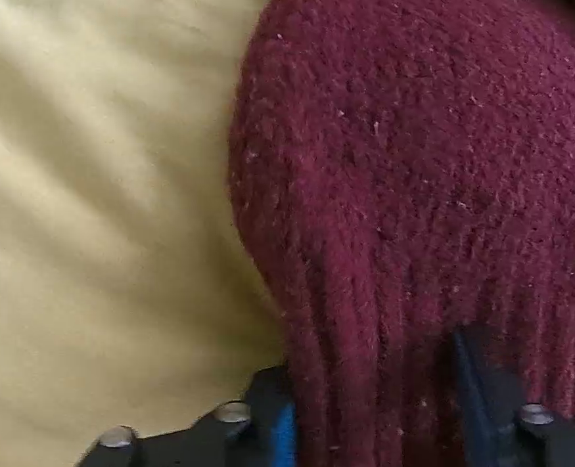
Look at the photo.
the yellow bedspread at column 52, row 84 distance from viewpoint: 14.2cm.
greater camera distance (the spot at pixel column 467, row 82, the spot at pixel column 493, row 446): The spot at pixel column 467, row 82.
the spot at pixel column 312, row 289 distance to camera: 10.3cm.
the spot at pixel column 467, row 82 to the yellow bedspread at column 52, row 84 dist: 16.3cm.
distance camera to the spot at pixel column 529, row 188: 11.4cm.
the spot at pixel column 412, row 173 distance from viewpoint: 11.4cm.
the spot at pixel column 371, row 375 distance from viewpoint: 10.1cm.
viewer distance to the spot at pixel column 554, row 133: 11.9cm.
